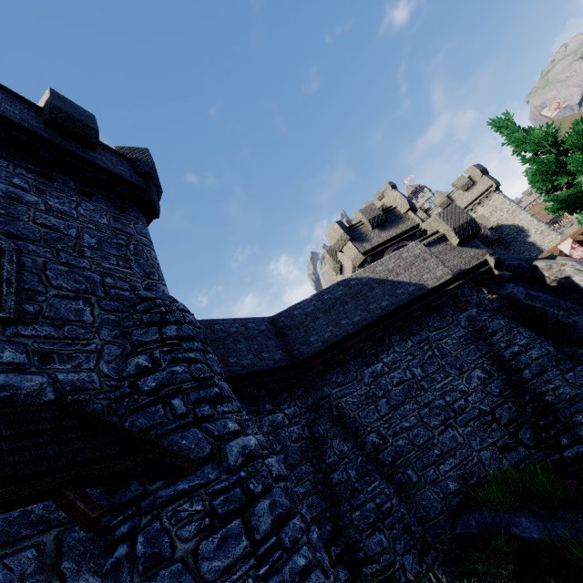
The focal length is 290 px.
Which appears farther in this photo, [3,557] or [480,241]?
[480,241]

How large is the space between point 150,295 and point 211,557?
5.55 metres

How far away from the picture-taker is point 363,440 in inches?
431

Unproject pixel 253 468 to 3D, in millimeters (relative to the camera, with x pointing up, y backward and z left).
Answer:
(-3136, -5160, 669)

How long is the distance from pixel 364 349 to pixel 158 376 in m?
9.11

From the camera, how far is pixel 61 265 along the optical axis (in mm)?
6301

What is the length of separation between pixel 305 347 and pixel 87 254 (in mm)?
8491

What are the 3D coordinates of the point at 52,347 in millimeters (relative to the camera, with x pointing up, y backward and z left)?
(-966, -5027, 4124)

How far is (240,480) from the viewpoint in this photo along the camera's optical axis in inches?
191

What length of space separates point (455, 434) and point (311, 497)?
5.69m

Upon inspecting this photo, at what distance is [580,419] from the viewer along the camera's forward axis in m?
9.52

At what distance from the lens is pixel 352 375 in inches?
480

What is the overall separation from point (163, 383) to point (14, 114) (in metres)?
8.56

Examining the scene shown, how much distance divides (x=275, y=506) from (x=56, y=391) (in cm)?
401

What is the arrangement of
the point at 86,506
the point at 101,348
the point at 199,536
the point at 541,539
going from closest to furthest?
the point at 86,506 → the point at 199,536 → the point at 101,348 → the point at 541,539

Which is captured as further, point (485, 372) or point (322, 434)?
point (485, 372)

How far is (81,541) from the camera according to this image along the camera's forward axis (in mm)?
3705

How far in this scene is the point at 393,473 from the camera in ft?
33.8

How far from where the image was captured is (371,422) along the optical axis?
36.8ft

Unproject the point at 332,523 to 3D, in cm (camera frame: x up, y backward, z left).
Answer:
(-710, -892, -124)

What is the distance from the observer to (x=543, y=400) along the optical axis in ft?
34.2

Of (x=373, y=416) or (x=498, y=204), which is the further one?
(x=498, y=204)

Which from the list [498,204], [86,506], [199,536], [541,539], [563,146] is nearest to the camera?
[86,506]
